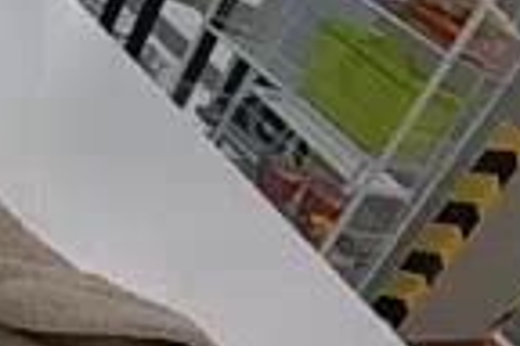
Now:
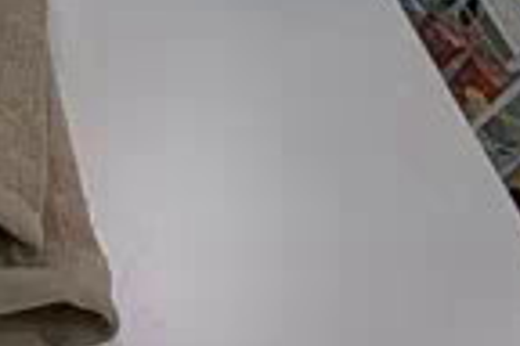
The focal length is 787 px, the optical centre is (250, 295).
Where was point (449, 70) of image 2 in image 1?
[293, 204]
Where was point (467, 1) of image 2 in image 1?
[297, 145]
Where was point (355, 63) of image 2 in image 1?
[189, 201]
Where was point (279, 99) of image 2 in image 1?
[129, 238]
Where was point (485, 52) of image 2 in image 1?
[321, 182]
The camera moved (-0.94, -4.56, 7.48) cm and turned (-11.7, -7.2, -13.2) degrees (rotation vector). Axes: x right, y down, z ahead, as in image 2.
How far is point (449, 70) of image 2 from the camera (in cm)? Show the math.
Match in image 1: (293, 204)
Lens distortion: small
With the camera's turn undone = (293, 204) rotated by (11.7, 7.2, 13.2) degrees = (437, 58)
Disparity in x = 437 - 449 = -12 px
Pixels from centre = 437 - 250 = 187 px
Depth = (focal length * move right - pixels from centre * move ahead) / disparity = (787 * (-0.94) - 187 * 7.48) / (-12) = (-739.78 - 1398.76) / (-12) = -2138.54 / (-12) = 178.2 cm
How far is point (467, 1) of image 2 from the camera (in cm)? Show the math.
Match in image 1: (297, 145)
Lens distortion: small
With the camera's turn undone = (297, 145) rotated by (11.7, 7.2, 13.2) degrees = (459, -6)
Disparity in x = 459 - 467 = -8 px, too small to triangulate
Estimated depth ≈ 230.0 cm
